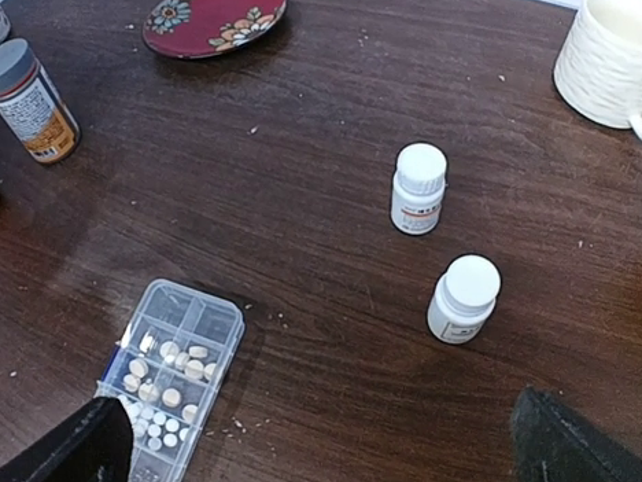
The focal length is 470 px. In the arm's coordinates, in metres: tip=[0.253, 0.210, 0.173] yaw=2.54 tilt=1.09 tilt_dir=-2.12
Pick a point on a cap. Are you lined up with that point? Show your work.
Cap: at (421, 165)
Going straight down, the gripper lands at: (351, 469)
Gap right in the picture: about 0.050 m
Gap up in the picture: about 0.158 m
Picture right, in the arm's axes = (cos(yaw), sin(yaw)) = (cos(2.54), sin(2.54)) = (-0.824, 0.566)
Picture up, in the arm's axes = (-sin(yaw), cos(yaw)) = (-0.566, -0.824)
Move = gap right * picture right + gap up * picture up = 0.050 * (-0.824, 0.566) + 0.158 * (-0.566, -0.824) = (-0.131, -0.102) m
Target = tip + move = (0.253, 0.210) + (-0.131, -0.102) = (0.122, 0.108) m
Length of the move = sqrt((-0.131)^2 + (-0.102)^2) = 0.166 m
Lined up (within 0.02 m)? 0.166 >= 0.02, so no
